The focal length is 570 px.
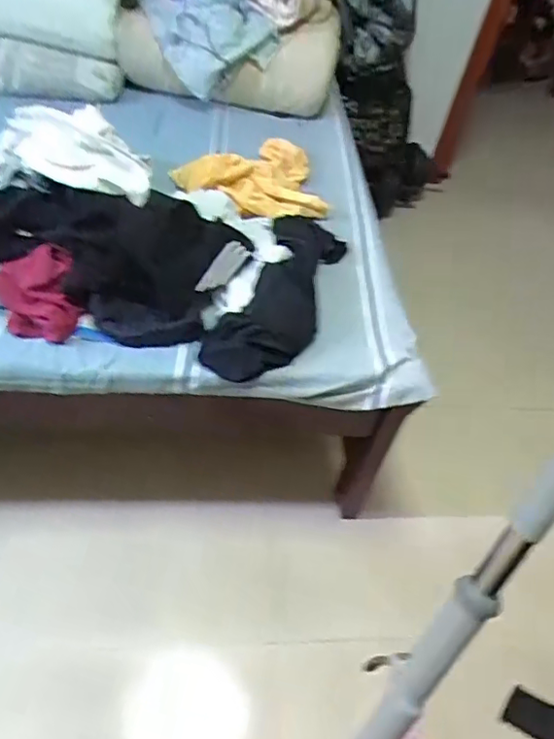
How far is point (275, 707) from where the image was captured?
106.4 centimetres

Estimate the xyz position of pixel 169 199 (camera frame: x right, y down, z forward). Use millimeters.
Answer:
(-196, -310, 1043)

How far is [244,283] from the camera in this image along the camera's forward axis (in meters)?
1.028

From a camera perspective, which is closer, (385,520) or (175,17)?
(385,520)

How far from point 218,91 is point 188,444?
3.101 feet

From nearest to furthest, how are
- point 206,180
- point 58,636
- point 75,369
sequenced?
1. point 75,369
2. point 58,636
3. point 206,180

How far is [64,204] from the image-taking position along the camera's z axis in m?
0.984

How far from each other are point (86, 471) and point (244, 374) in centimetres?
46.3

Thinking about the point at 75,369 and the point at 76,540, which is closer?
the point at 75,369

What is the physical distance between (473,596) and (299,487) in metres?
0.779

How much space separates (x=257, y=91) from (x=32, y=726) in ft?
4.782

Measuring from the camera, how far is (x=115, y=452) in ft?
3.647

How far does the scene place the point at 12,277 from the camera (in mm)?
921

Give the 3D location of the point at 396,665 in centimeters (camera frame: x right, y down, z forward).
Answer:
(10.9, 27.2, 52.3)

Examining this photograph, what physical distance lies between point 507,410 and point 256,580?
3.415 ft

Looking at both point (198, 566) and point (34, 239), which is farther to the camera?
point (198, 566)

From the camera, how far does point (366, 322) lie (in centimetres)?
105.0

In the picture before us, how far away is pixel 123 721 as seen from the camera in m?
1.026

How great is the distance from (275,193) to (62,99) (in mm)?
631

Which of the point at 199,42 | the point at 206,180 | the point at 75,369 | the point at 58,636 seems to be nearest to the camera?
the point at 75,369

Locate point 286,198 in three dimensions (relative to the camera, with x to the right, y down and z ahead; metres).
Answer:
(0.019, -0.356, 1.190)

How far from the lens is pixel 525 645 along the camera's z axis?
130.5 cm

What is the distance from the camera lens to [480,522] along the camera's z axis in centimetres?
130.2
